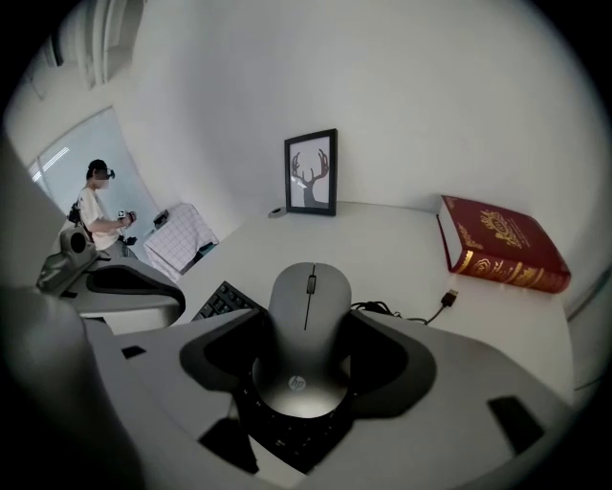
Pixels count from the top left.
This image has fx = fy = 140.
From this vantage point, how far off is the grey mouse? Not visible? Then just say "skip".
Answer: Approximately 77 mm
Say the depth of the spot at (253, 279).
Answer: Approximately 243 mm
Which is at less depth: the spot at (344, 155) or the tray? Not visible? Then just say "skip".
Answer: skip
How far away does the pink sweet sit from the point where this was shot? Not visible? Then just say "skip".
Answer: skip
Estimate the distance between the camera and the spot at (195, 228).
Answer: Approximately 1304 mm
